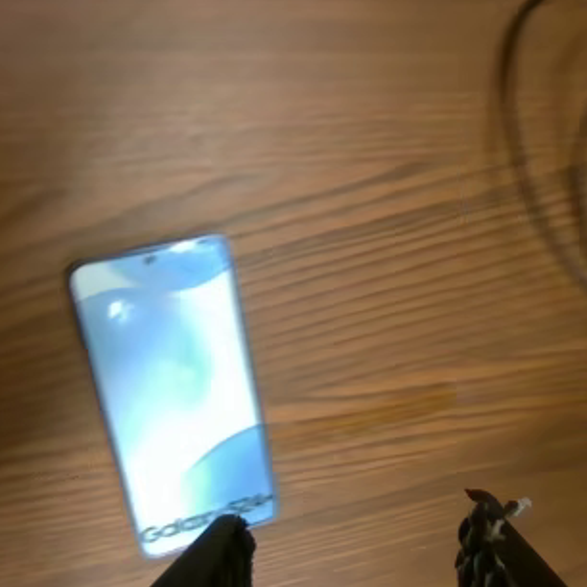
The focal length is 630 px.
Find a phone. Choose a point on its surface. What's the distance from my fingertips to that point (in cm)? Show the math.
Where the fingertips would meet: at (329, 547), depth: about 9.5 cm
Phone: at (156, 304), depth: about 29.8 cm
Forward = object depth - fingertip depth = 29.8 - 9.5 = 20.3 cm
Right of the fingertips: about -8.5 cm
Down from the fingertips: about -4.5 cm
Straight-line distance = sqrt(forward^2 + right^2 + down^2) = sqrt(20.3^2 + (-8.5)^2 + (-4.5)^2) = 22.5 cm
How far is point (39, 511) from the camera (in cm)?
30.7
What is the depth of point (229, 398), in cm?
32.1
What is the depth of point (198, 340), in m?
0.309
